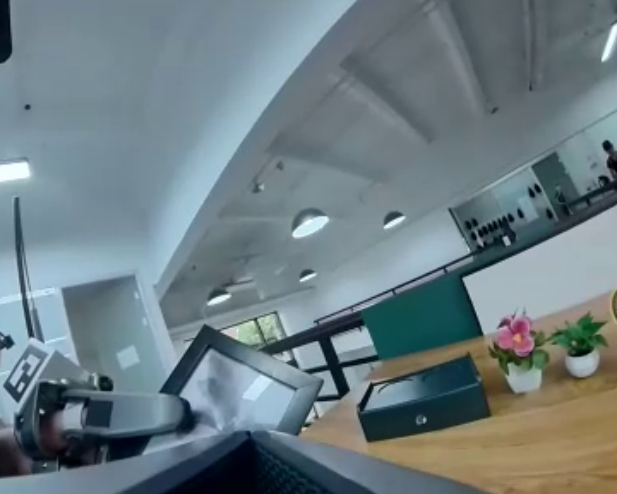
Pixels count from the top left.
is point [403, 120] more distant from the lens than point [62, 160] Yes.
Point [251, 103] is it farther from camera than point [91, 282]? No.
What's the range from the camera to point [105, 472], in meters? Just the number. 0.04
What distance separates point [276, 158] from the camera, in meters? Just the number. 3.88
